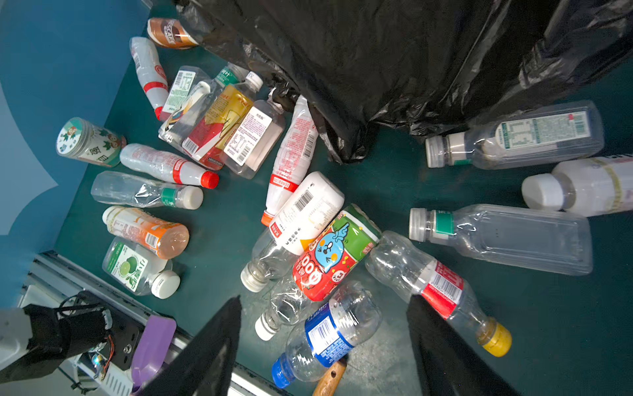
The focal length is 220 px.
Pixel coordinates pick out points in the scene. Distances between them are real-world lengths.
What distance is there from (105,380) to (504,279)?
0.66m

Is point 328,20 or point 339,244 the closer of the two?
point 328,20

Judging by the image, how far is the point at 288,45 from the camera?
0.593 feet

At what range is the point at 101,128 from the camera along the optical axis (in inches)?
19.76

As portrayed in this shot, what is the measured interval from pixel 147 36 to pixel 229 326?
831mm

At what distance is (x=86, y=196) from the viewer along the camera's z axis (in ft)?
1.80

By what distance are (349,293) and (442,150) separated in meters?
0.21

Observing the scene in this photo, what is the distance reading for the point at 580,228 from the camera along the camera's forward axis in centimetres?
21.5

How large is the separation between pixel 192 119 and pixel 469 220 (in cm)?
45.3

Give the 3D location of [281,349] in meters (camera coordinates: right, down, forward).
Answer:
(-0.053, 0.232, 0.332)

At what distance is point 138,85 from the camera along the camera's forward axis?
58.2 cm

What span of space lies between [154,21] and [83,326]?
596 mm

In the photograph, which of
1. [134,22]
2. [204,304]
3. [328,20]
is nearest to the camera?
[328,20]

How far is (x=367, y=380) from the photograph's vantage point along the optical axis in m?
0.29

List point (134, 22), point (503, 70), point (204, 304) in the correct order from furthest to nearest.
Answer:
point (134, 22), point (204, 304), point (503, 70)

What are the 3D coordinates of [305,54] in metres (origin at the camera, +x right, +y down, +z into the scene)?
(-0.010, -0.103, 0.191)

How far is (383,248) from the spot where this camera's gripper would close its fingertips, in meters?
0.20

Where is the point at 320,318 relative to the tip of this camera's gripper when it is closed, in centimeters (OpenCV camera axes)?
(0.5, 10.6, 18.1)

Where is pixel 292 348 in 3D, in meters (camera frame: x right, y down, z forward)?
(-0.031, 0.193, 0.277)

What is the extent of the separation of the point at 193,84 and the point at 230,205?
0.825ft

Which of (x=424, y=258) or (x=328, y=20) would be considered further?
(x=424, y=258)

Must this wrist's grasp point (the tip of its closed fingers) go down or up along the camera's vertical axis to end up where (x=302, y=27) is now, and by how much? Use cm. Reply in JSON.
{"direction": "up", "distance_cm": 16.2}

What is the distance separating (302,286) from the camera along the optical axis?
0.28m

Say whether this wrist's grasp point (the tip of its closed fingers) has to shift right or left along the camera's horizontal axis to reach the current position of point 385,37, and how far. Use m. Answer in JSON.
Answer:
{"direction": "right", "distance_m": 0.054}

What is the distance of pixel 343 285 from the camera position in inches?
11.81

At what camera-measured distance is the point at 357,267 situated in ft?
1.07

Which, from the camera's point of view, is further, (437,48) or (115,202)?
(115,202)
